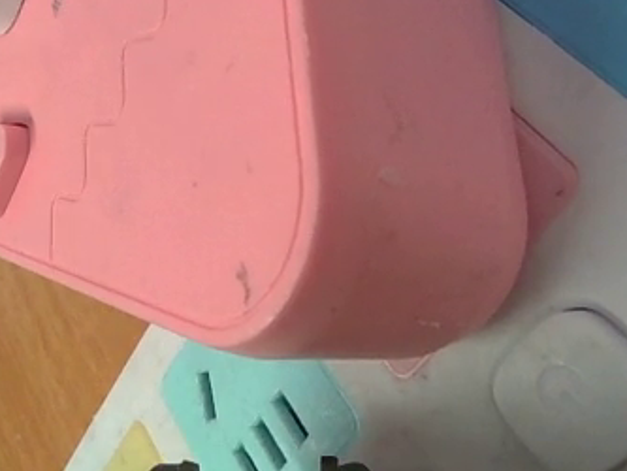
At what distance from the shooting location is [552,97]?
8.0 cm

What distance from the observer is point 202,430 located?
0.12 m

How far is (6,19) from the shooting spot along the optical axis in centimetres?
10.8

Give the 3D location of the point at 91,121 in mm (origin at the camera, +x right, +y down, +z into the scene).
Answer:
(-27, -14, 88)

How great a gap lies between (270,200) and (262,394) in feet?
0.18

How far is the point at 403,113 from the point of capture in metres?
0.07

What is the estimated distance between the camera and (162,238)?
0.07 metres

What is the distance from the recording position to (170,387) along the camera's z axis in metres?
0.13

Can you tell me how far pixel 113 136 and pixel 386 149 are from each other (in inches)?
1.39

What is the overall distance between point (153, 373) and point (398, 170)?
3.19 inches

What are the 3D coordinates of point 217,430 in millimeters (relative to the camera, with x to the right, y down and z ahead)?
(-15, 31, 117)

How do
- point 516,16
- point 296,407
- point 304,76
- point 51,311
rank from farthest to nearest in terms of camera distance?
point 51,311 → point 296,407 → point 516,16 → point 304,76

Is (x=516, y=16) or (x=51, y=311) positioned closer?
(x=516, y=16)

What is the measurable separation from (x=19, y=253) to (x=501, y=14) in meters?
0.07

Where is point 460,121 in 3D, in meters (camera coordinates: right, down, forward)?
(0.014, -0.011, 0.071)

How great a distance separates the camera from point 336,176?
0.06 metres

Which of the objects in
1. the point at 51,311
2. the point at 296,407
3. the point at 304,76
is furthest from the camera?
the point at 51,311

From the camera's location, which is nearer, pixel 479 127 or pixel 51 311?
pixel 479 127

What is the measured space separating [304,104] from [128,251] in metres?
0.03

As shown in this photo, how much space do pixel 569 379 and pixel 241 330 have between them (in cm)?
3.5

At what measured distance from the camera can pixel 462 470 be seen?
3.40 inches

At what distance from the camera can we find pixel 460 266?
2.72 inches

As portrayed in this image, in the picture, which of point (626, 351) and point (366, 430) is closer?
point (626, 351)
